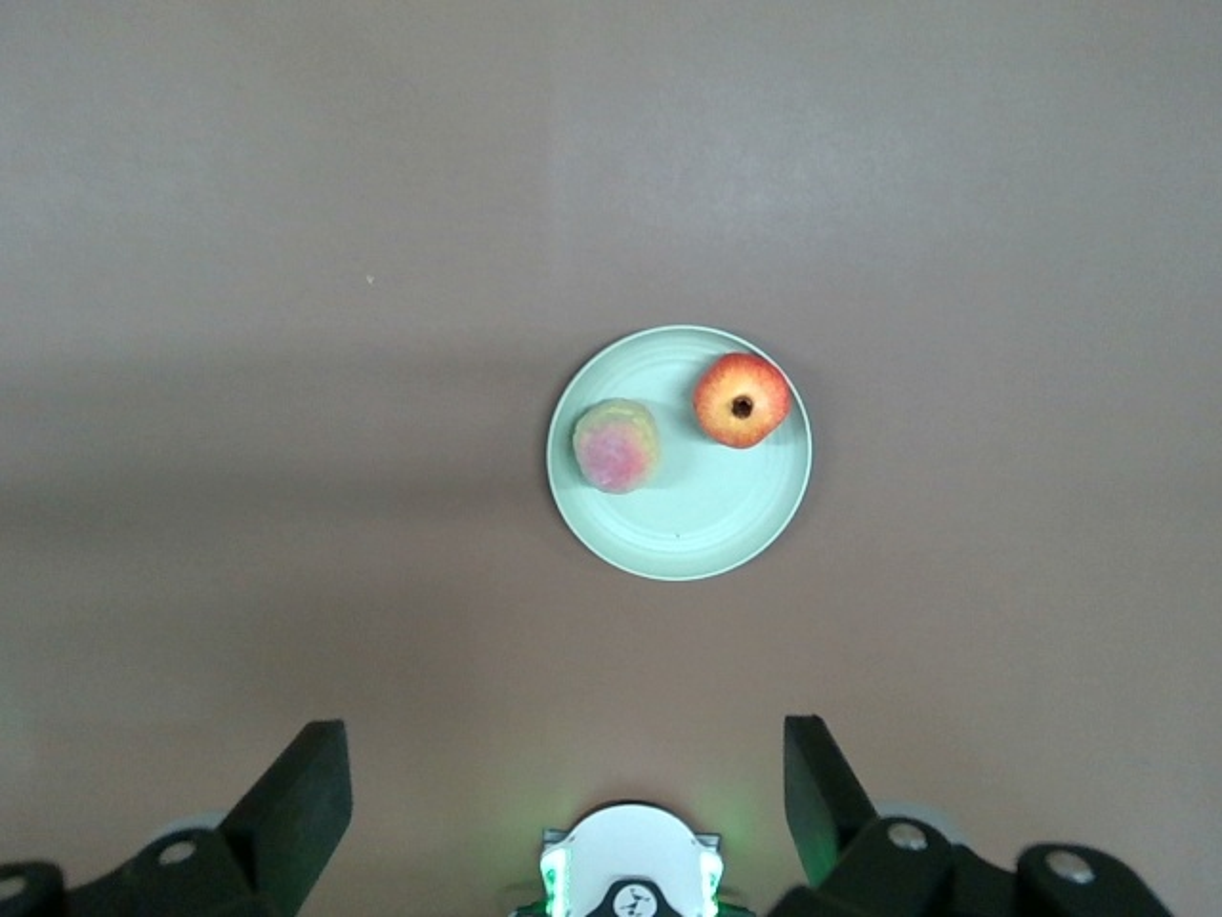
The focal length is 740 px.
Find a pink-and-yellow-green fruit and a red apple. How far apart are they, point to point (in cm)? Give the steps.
Pink-and-yellow-green fruit: pixel (617, 447), depth ≈ 58.3 cm
Red apple: pixel (739, 400), depth ≈ 56.2 cm
Offset in the image plane ≈ 9.9 cm
Depth offset = 58.3 − 56.2 = 2.1 cm
Total distance = √(offset in the image plane² + depth offset²) = √(9.9² + 2.1²) = 10.1 cm
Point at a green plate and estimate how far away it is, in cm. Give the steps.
Position in the image: (715, 505)
Edges: (589, 362), (771, 544)
Span in the image = √((771 − 589)² + (544 − 362)²) = 257 px
Actual span ≈ 22.5 cm
Depth = focal length × actual span / span in the image = 740 × 22.5 / 257 = 64.8 cm
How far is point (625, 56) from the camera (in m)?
0.567
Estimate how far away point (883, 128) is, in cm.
57.9
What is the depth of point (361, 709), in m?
0.730
